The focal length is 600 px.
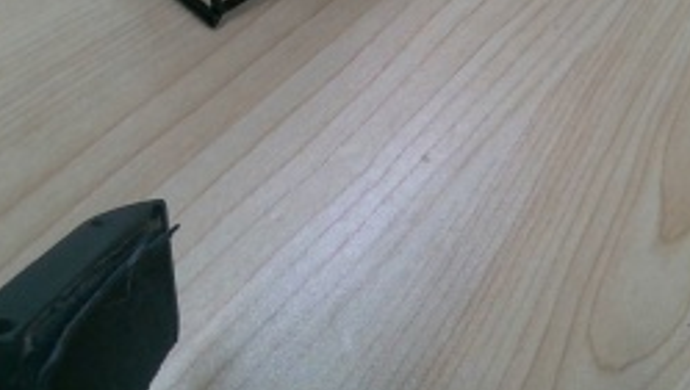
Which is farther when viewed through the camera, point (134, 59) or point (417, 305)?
point (134, 59)

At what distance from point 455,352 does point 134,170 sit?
0.298 ft

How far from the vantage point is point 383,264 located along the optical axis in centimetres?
14.8

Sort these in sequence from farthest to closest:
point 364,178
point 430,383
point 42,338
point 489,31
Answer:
1. point 489,31
2. point 364,178
3. point 430,383
4. point 42,338

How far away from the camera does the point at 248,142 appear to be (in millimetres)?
161

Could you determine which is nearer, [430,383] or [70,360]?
[70,360]

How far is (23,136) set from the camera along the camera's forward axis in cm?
15.4

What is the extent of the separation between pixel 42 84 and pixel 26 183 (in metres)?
0.030

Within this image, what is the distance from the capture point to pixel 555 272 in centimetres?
15.2

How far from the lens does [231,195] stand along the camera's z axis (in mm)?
153

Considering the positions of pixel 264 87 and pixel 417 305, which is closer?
pixel 417 305

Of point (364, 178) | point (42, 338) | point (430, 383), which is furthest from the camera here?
point (364, 178)

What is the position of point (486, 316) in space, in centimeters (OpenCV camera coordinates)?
(3.4, 3.0, 14.5)

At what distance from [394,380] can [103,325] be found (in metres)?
0.078

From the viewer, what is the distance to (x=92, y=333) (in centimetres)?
7.2

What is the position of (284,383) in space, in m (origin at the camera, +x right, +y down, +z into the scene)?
(-0.013, 0.041, 0.133)

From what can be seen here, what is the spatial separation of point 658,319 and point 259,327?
99 millimetres

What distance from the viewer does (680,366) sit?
14.3 cm

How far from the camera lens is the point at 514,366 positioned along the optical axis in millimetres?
140

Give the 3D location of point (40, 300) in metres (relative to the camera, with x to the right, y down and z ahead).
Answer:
(-0.033, 0.011, 0.067)

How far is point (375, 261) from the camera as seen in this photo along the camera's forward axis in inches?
5.85

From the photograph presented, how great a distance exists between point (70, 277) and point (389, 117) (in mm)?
111
